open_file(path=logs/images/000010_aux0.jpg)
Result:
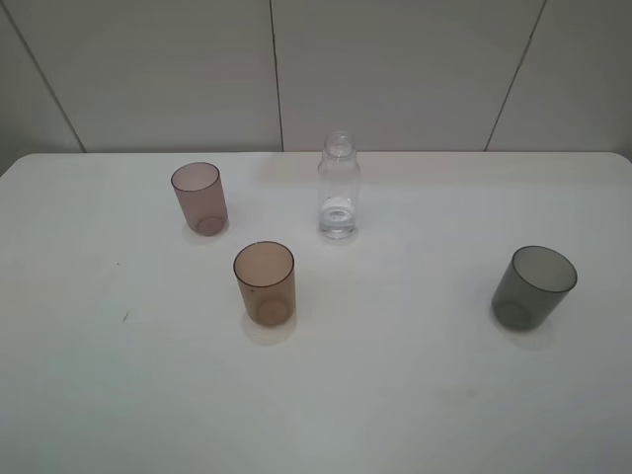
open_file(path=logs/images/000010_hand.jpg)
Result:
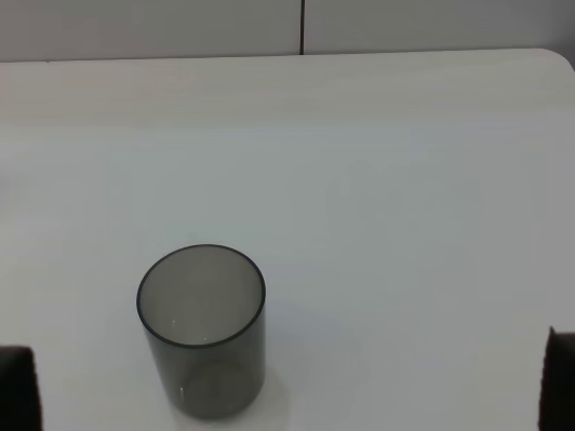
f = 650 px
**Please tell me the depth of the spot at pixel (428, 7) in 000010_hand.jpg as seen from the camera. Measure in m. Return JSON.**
{"value_m": 0.659}

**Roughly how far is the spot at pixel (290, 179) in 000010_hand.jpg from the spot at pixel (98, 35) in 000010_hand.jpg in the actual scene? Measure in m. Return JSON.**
{"value_m": 0.270}

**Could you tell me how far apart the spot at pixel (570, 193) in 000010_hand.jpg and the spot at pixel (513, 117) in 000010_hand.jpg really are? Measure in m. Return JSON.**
{"value_m": 0.104}

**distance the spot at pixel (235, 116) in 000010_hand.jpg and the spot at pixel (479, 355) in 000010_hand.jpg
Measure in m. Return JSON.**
{"value_m": 0.314}

